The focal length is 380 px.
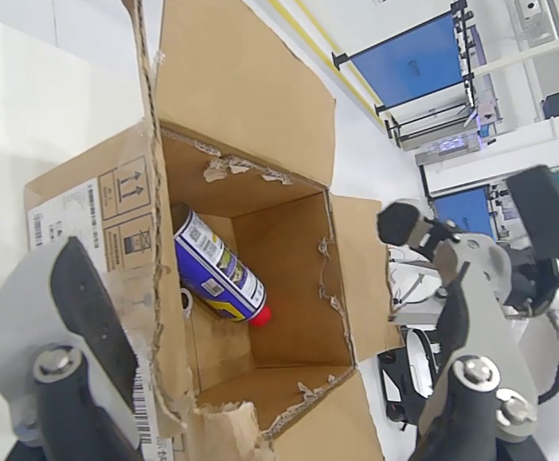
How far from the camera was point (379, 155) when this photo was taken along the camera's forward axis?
14.637 feet

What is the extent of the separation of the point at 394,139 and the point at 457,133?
0.80 meters

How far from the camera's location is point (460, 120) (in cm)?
477.4

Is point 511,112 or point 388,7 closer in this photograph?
point 388,7

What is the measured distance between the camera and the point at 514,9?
15.827 ft

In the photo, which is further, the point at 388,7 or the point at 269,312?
the point at 388,7

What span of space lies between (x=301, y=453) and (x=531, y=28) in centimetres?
619.4

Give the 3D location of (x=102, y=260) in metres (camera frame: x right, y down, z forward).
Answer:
(-0.124, 0.021, 0.262)

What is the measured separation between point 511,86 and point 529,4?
992 mm

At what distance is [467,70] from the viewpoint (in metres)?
3.93

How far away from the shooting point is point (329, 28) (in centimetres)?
316.6

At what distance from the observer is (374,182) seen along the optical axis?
159.29 inches

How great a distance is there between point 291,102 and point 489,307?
33.7 centimetres

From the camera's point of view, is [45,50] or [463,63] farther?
[463,63]

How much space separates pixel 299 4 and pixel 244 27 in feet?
9.71

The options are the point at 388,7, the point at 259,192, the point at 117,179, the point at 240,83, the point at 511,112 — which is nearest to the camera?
the point at 117,179

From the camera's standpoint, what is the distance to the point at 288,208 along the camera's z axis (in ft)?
1.72

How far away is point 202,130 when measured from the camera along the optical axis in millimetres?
281

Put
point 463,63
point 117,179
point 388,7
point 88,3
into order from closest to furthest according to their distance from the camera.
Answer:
point 117,179 → point 88,3 → point 388,7 → point 463,63

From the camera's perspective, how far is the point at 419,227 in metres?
0.38

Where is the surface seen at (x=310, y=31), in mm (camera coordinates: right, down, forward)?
(255, -1613, 3140)

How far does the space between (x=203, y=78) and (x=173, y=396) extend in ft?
0.72

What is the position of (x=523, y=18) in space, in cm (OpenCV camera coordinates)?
(309.0, -269.3, 481.3)
